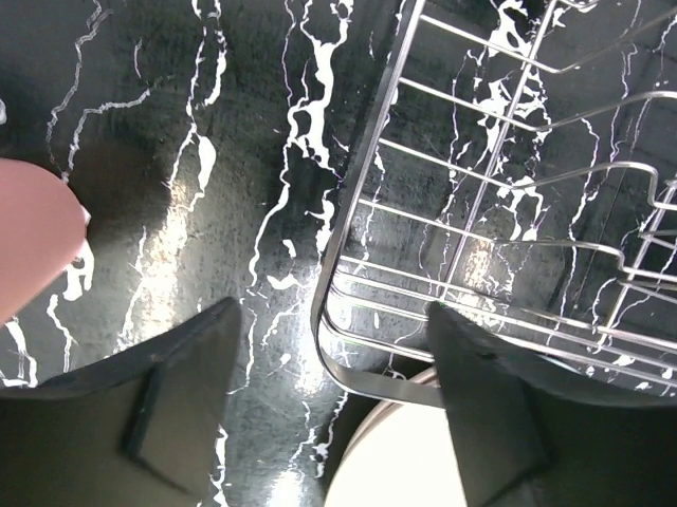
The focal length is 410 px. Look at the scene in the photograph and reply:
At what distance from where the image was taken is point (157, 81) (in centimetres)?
20.2

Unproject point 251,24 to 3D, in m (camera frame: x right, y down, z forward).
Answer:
(-0.044, -0.115, 0.202)

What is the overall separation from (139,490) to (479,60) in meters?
0.239

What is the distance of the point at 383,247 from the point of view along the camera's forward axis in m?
0.241

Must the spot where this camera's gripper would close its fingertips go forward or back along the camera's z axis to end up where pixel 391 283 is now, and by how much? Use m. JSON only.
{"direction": "forward", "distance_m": 0.098}

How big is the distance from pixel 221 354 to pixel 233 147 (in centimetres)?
12.5

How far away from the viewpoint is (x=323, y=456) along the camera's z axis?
27.0cm

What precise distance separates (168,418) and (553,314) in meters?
0.254

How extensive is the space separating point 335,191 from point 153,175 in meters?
0.096

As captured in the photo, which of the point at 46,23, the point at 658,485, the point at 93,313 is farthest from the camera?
the point at 93,313

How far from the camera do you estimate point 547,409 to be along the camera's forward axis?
68 mm

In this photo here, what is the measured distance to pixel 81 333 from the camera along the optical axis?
226 mm

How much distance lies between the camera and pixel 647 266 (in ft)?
0.891

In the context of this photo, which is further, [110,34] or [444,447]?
[444,447]

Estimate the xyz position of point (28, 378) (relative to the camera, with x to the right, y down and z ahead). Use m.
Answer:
(-0.175, 0.068, 0.228)

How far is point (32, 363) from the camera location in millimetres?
226

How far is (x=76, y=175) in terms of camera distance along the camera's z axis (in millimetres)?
207

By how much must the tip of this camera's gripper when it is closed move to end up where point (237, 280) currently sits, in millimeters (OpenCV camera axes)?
(-56, -6, 83)

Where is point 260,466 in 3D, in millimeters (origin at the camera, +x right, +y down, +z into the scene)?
(-51, 135, 264)

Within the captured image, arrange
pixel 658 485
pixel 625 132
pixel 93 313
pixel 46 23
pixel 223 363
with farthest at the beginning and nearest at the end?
pixel 625 132 > pixel 93 313 > pixel 46 23 > pixel 223 363 > pixel 658 485

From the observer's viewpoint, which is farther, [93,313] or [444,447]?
[444,447]

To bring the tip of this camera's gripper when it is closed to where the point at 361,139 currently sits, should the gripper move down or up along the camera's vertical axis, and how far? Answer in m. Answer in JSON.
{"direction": "up", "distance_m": 0.083}

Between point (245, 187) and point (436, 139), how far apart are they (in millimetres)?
108

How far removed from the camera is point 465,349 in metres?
0.109

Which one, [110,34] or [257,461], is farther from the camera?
[257,461]

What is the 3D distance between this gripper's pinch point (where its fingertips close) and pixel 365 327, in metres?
0.107

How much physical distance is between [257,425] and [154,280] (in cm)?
11.0
